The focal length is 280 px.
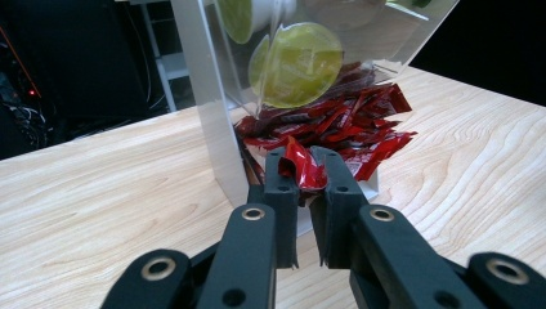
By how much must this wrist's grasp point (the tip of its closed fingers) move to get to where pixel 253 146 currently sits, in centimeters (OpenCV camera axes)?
(-2.3, -1.3, 7.2)

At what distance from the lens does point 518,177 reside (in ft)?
0.992

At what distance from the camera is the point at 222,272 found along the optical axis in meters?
0.053

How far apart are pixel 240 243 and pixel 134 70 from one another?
1592mm

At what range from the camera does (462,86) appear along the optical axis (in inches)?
19.40

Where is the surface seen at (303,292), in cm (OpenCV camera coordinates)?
(2.3, 10.7, 21.5)

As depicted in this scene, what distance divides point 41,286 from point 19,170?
0.215 metres

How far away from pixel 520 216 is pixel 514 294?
0.285 m

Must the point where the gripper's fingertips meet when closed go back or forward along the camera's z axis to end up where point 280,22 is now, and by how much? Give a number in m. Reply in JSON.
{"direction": "forward", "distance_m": 0.019}

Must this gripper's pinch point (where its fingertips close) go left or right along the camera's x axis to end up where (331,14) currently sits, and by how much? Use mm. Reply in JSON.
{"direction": "right", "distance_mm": 19}

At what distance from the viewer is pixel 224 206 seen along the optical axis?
11.59 inches

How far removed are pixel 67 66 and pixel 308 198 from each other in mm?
1771

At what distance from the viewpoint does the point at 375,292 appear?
0.220 feet

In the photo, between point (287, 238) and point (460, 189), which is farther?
point (460, 189)

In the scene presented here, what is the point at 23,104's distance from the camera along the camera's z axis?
137.8cm

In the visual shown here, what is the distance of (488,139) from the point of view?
0.360 meters

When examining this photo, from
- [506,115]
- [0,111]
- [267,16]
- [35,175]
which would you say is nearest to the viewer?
[267,16]

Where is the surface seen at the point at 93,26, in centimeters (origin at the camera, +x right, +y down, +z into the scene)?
(-84.0, -60.0, 129.3)

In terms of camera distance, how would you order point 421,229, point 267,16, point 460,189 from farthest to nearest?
point 460,189 → point 421,229 → point 267,16

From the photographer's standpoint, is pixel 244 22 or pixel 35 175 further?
pixel 35 175

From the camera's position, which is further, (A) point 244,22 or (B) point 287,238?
(A) point 244,22

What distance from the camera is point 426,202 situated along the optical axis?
280 millimetres

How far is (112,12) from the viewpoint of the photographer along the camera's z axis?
125.2cm

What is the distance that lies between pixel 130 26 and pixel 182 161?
139.8 centimetres

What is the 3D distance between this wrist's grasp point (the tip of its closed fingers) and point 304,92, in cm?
7.4

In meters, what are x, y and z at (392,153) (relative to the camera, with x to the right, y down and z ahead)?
(0.082, -0.001, 0.191)

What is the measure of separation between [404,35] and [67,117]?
6.352 ft
